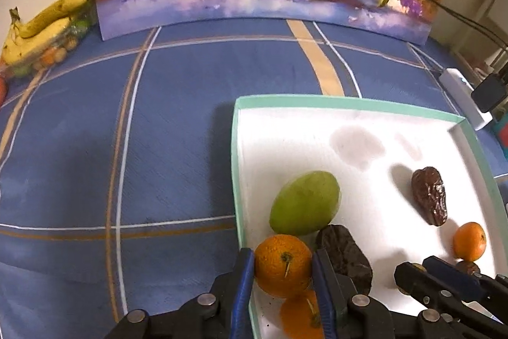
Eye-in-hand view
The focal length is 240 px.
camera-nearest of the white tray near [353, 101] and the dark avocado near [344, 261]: dark avocado
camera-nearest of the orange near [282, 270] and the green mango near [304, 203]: orange
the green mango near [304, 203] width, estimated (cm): 3.6
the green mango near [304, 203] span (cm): 5.2
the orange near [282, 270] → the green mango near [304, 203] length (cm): 4.5
